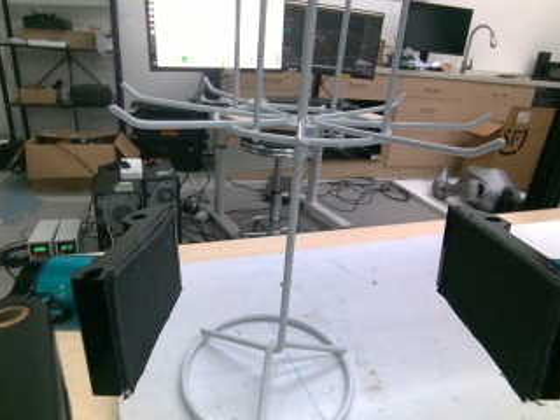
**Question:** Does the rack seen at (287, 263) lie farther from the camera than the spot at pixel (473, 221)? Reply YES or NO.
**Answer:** YES

